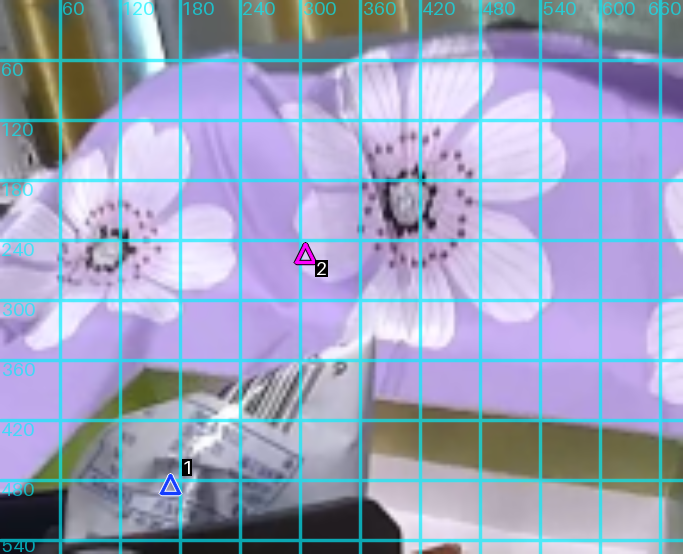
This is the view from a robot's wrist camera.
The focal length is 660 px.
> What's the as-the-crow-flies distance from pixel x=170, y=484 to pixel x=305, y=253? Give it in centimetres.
About 44.3 centimeters.
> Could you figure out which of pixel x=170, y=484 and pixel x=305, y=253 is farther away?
Probably pixel x=305, y=253.
